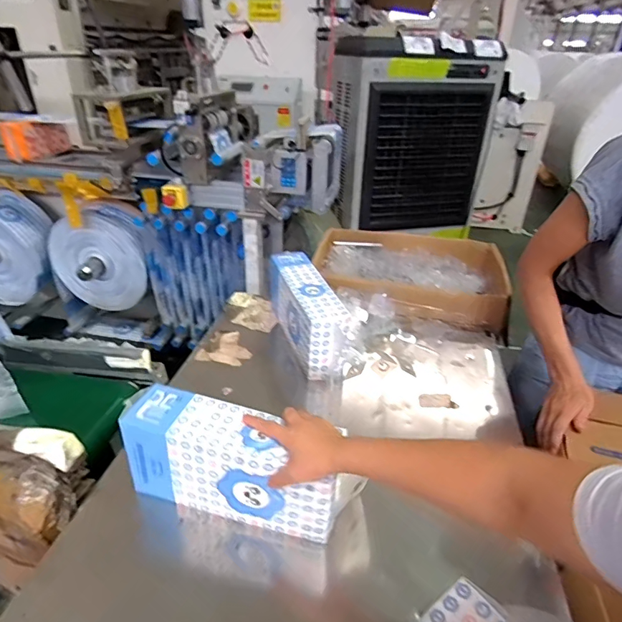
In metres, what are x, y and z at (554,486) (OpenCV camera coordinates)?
(0.220, 0.158, 0.395)

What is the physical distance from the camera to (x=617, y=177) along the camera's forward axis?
0.692m

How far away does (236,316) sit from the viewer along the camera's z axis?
3.773 feet

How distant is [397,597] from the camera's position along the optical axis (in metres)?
0.623

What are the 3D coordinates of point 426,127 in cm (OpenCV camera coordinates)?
(50.0, -79.9, 190.6)

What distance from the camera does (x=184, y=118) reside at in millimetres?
1326

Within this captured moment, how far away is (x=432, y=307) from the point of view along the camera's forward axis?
1.158 meters

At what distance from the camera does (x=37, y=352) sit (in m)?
0.919

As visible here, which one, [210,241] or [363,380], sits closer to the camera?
[363,380]

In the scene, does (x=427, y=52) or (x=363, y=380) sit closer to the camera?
(x=363, y=380)

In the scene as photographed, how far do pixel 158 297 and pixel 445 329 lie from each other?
1224 mm

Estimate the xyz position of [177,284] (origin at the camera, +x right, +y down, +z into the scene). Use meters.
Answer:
(-0.549, -0.108, 1.803)

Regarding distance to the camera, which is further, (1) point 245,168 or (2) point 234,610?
(1) point 245,168

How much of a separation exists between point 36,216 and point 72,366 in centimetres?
129.1

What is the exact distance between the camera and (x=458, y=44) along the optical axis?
1.748 meters

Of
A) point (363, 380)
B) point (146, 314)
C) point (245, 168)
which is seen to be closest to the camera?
point (363, 380)

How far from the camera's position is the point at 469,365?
1.018 m

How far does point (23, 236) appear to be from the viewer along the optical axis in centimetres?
178.9

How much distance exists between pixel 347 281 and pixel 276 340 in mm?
242

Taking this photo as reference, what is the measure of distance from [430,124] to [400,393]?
1.420m

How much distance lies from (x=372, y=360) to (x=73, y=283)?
1484mm

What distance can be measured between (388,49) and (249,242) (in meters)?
0.982

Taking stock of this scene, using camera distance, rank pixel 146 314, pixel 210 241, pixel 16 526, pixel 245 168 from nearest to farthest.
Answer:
pixel 16 526
pixel 245 168
pixel 210 241
pixel 146 314
